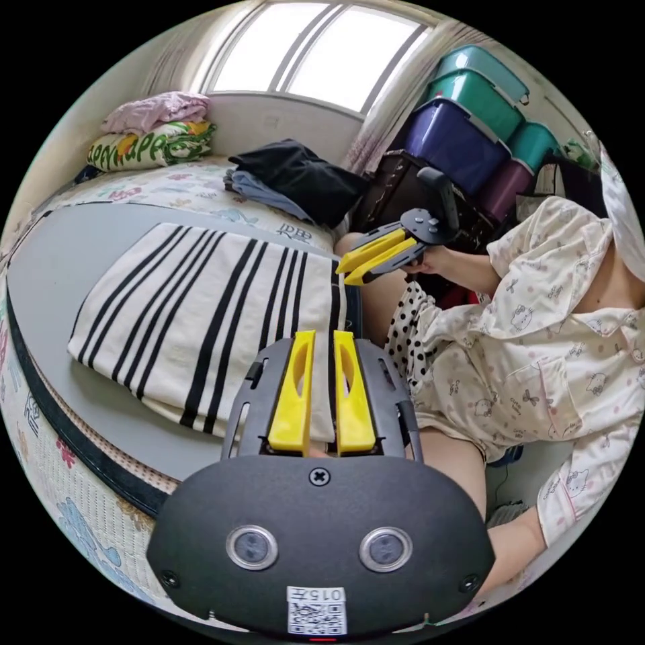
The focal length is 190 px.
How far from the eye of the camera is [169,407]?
15.7 centimetres

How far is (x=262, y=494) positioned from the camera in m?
0.04

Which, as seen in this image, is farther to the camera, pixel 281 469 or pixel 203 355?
pixel 203 355

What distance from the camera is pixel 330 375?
259mm

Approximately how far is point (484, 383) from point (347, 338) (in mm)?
335

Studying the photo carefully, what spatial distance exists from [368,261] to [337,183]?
0.60 metres

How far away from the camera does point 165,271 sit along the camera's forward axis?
0.770ft

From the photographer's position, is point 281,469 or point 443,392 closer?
point 281,469

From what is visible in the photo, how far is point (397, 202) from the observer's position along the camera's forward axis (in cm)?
75.9

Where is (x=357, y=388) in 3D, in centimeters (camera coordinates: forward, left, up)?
(8.2, -1.5, -2.7)

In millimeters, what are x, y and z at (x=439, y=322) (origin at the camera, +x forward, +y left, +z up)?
(422, -288, 16)

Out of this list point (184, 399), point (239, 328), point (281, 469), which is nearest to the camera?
point (281, 469)

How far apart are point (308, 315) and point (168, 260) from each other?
0.27m

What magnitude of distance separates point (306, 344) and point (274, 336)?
15.5 centimetres

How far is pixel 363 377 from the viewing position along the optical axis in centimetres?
8.7

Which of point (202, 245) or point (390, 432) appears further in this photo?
point (202, 245)

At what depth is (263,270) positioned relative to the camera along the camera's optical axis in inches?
12.09

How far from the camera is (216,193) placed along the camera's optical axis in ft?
1.82

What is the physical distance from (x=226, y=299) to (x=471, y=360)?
44.3 cm

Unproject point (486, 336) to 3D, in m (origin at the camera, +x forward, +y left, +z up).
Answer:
(0.273, -0.300, -0.014)

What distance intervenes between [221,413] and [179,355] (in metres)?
0.09

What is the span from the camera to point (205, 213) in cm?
44.1

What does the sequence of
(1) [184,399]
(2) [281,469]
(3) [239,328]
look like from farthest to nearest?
(3) [239,328] > (1) [184,399] > (2) [281,469]
